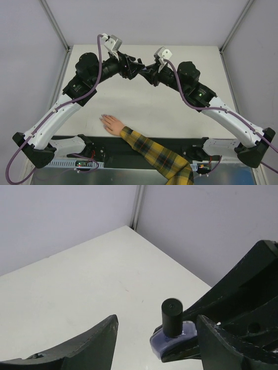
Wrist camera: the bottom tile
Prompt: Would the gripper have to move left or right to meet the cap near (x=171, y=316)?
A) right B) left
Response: A

